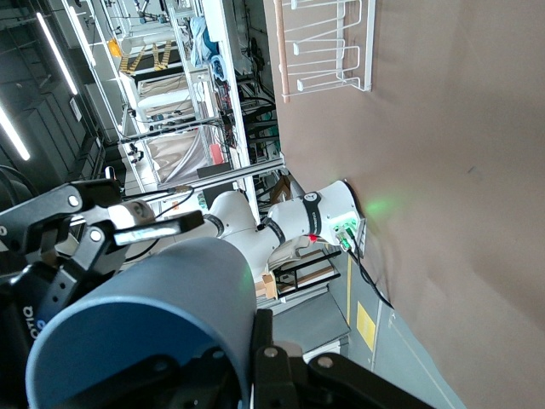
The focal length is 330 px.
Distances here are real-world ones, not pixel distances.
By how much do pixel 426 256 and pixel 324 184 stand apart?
55.3 centimetres

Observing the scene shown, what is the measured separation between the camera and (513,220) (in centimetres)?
47.9

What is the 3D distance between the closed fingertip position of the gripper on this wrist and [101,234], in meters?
0.112

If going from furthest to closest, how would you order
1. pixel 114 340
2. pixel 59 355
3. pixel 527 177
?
pixel 527 177 > pixel 114 340 > pixel 59 355

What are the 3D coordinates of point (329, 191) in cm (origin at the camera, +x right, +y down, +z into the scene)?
(16.8, -4.4, 100.5)

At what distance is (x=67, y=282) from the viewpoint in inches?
8.31

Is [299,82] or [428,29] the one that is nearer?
[428,29]

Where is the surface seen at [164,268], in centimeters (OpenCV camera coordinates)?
(-4.3, 2.4, 12.7)

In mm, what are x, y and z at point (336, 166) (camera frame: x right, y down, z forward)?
(200, -126, 1063)

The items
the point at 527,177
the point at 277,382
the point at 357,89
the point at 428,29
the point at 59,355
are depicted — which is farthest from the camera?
the point at 357,89

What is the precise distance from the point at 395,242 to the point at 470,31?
0.498 m

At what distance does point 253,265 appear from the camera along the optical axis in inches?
34.17

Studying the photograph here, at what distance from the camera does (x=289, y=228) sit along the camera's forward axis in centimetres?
94.5

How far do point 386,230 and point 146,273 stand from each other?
81.1 cm

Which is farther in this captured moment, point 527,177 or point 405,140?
point 405,140

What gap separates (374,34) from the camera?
2.230 feet

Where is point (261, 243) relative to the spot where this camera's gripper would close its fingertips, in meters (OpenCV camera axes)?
(-0.026, 0.041, 0.726)

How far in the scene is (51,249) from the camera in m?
0.232

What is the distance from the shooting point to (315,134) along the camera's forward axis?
116.5cm

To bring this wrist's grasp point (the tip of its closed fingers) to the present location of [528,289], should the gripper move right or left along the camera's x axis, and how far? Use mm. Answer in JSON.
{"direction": "right", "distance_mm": 387}

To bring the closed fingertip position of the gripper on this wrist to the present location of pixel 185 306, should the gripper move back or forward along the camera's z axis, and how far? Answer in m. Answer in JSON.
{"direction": "back", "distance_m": 0.056}

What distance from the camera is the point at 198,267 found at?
0.136m

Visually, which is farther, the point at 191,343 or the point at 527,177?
the point at 527,177

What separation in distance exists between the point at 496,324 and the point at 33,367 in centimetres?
66.7

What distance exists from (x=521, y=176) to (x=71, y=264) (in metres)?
0.532

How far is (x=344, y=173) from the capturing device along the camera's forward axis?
101.7 centimetres

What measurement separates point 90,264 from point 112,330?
2.94 inches
